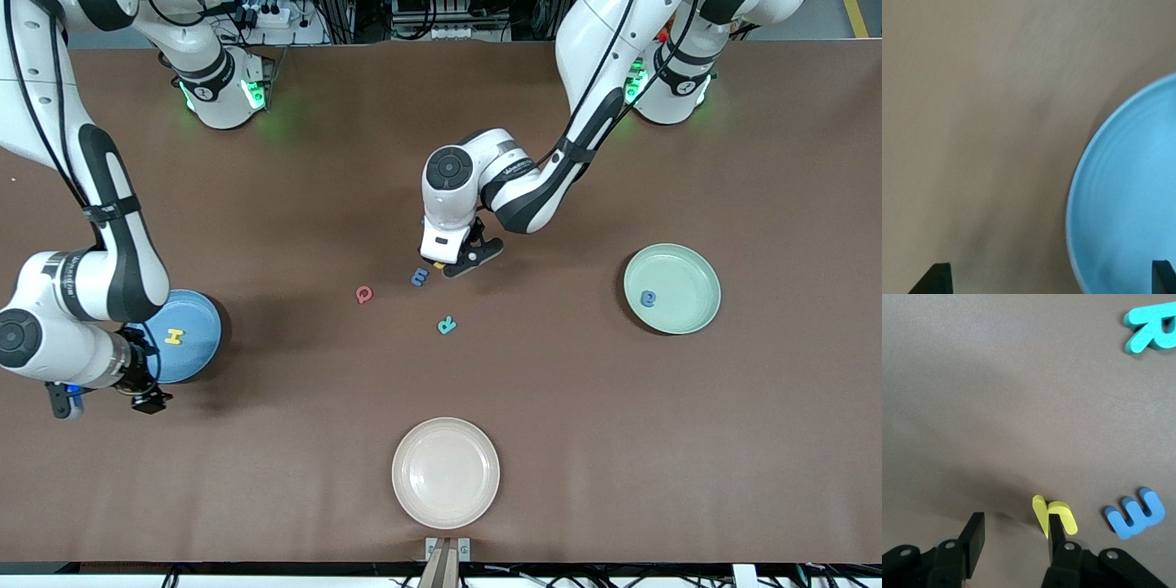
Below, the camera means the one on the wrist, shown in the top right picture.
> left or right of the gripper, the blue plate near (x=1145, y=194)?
Right
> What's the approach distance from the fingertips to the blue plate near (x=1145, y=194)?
Roughly 7.3 cm
